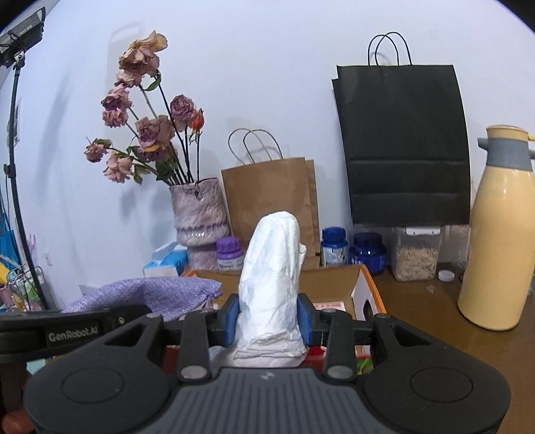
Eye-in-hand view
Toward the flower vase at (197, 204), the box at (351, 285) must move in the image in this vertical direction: up.
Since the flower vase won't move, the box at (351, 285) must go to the left in the image to meet it.
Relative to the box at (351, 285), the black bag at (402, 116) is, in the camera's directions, 98 millimeters right, 315 millimeters up and 57 millimeters back.
